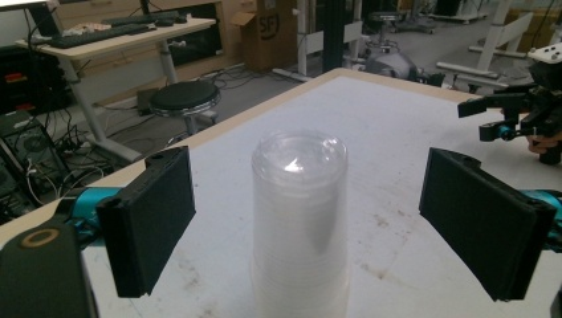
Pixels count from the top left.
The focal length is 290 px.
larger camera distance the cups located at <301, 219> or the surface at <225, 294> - The surface at <225, 294>.
